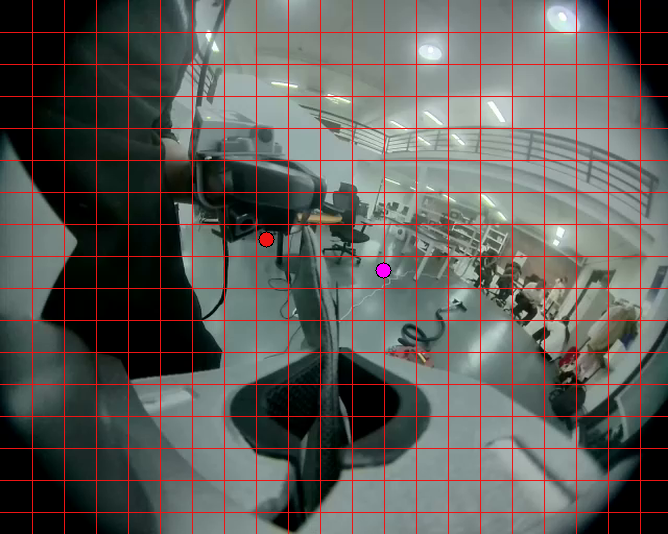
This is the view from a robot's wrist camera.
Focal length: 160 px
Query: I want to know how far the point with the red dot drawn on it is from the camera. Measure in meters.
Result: 2.61 m
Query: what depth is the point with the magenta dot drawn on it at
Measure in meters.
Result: 2.49 m
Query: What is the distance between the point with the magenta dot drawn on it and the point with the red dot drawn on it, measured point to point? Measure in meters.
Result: 2.08 m
